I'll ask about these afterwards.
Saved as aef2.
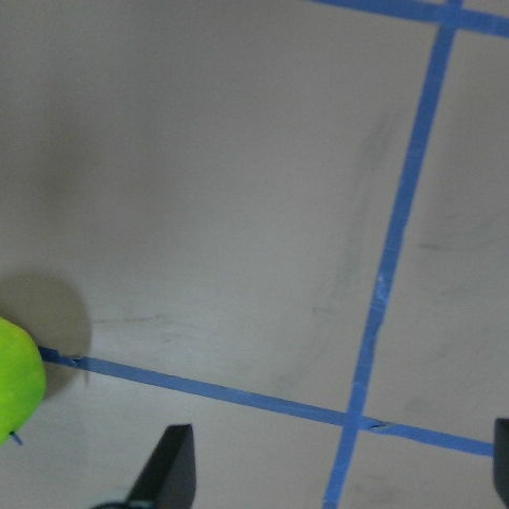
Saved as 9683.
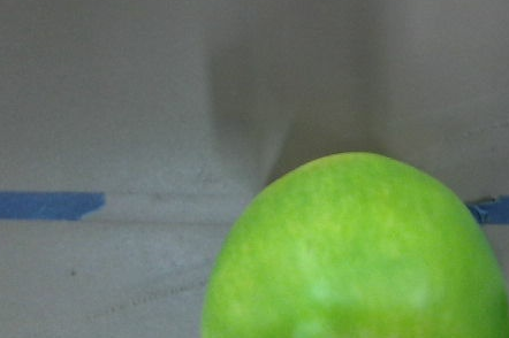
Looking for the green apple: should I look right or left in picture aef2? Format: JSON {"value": "left"}
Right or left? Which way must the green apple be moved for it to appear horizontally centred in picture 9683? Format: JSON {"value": "left"}
